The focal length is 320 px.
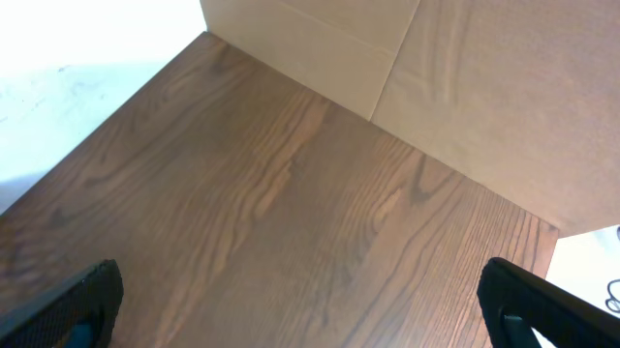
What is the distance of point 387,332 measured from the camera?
47.1 centimetres

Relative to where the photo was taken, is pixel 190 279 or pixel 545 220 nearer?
pixel 190 279

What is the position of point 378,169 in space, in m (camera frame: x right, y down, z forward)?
(0.129, -0.006, 0.572)

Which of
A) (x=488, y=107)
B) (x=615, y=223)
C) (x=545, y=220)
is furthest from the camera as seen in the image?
(x=545, y=220)

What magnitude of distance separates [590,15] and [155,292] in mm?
621

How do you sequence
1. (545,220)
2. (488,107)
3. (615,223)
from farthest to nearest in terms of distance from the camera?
1. (545,220)
2. (615,223)
3. (488,107)

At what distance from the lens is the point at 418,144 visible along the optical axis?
0.576m

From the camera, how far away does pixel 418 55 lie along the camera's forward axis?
42.4cm

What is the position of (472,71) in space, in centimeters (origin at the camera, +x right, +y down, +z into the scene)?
(21.0, -12.9, 39.6)

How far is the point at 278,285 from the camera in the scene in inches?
19.28

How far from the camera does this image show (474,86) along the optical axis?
0.412m

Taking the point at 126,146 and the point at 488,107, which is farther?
the point at 126,146

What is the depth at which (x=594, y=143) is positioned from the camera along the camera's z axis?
38.1 centimetres

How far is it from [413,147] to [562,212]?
25.8cm

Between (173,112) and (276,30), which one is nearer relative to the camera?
(276,30)

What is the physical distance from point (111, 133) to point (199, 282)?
328mm

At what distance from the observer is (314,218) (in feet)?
1.749

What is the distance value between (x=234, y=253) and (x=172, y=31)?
0.453m

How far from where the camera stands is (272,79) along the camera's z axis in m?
0.642

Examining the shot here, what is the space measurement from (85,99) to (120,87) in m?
0.067

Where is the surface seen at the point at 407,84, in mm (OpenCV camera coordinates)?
(152, -134, 476)

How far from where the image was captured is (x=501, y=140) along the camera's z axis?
46.0cm

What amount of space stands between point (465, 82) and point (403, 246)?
27.1 centimetres
